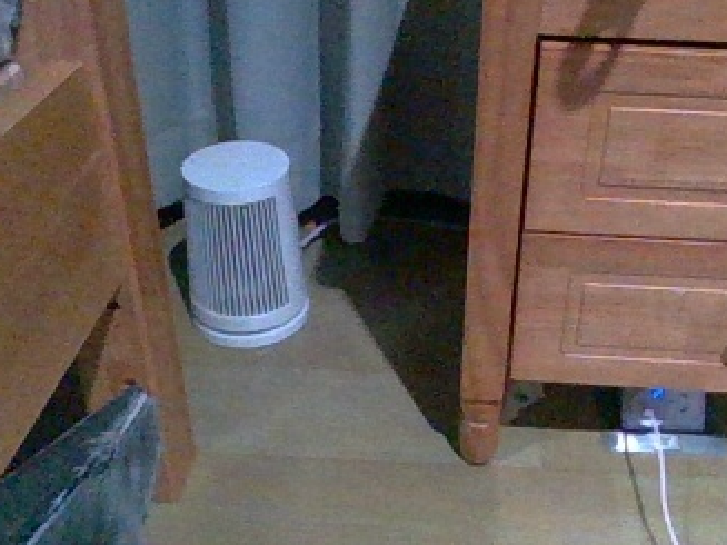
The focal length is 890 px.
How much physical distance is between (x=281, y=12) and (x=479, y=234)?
0.356m

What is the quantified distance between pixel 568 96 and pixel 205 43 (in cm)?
46.7

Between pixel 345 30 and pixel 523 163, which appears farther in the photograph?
pixel 345 30

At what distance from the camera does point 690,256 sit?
2.091 feet

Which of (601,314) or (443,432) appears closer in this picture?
(601,314)

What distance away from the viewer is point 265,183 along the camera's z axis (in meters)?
0.885

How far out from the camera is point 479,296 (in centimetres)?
69.4

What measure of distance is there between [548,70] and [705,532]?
40.9cm

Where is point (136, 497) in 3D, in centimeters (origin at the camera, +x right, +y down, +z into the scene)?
(-2.3, 2.3, 9.5)

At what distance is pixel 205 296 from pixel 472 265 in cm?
36.2

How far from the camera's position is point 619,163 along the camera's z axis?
0.606 m

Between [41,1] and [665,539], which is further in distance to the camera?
[665,539]

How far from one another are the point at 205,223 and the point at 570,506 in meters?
0.438

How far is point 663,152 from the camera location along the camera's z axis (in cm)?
59.6

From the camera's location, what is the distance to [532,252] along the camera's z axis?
663 mm

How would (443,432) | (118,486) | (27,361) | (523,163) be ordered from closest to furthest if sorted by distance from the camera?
(118,486) < (27,361) < (523,163) < (443,432)

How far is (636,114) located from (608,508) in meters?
0.351

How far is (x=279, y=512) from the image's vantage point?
77.3cm

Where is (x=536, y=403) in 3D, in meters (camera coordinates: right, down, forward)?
(0.170, 0.128, 0.862)

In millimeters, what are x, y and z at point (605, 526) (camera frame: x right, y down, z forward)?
(203, 212, 736)

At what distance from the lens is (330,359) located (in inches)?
37.15

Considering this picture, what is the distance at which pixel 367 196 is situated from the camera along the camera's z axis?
962 millimetres

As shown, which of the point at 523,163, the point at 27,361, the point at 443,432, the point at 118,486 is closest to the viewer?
the point at 118,486
